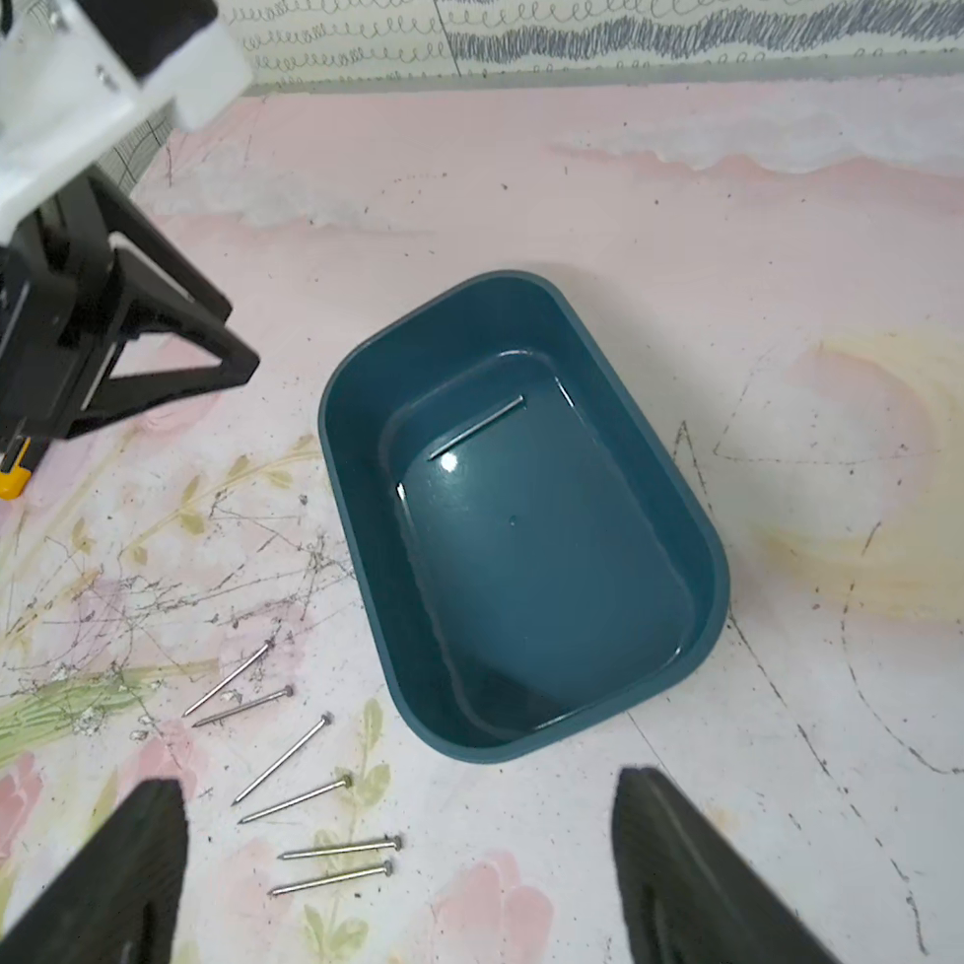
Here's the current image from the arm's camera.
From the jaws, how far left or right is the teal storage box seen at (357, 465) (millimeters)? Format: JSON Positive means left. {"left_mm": 25}
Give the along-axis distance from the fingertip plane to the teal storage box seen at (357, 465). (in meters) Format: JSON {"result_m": 0.304}
